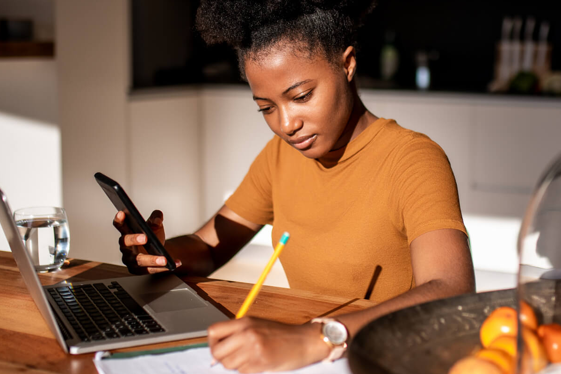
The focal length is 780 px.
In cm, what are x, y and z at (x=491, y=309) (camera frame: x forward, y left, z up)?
(102, -28, -16)

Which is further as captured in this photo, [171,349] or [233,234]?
[233,234]

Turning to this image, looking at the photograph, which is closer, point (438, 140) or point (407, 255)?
point (407, 255)

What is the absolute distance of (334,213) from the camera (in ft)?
5.00

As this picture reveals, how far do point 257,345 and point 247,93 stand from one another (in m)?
3.23

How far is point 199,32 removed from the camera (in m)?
1.62

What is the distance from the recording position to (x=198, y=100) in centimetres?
432

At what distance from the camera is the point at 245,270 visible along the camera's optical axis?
398 cm

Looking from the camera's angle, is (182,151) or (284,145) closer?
(284,145)

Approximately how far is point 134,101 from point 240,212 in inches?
90.7

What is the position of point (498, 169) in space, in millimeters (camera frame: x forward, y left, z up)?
(3623, -1029, 79)

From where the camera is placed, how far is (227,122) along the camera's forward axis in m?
4.24

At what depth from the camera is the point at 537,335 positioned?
87 centimetres

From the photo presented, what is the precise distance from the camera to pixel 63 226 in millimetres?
1502

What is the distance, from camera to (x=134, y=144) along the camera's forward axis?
3982mm

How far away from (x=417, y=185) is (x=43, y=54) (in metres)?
2.52

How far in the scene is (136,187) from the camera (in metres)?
4.05

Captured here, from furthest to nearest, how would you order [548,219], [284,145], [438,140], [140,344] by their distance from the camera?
1. [438,140]
2. [284,145]
3. [140,344]
4. [548,219]

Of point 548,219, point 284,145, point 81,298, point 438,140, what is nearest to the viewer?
point 548,219

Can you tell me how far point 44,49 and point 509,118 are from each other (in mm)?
2096

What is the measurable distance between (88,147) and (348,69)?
2.47 metres

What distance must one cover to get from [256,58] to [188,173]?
9.77ft

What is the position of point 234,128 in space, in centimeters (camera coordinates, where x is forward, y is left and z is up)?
(422, 24, 31)
